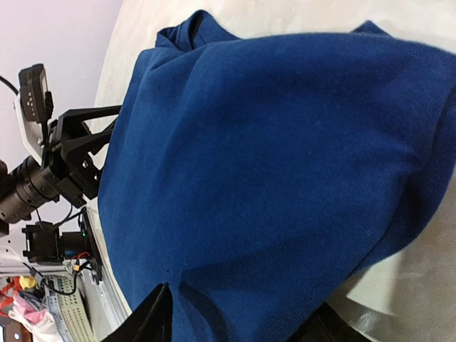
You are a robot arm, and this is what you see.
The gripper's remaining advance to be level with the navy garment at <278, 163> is 0.014 m.
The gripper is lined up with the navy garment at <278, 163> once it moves 0.016 m right and 0.054 m up.
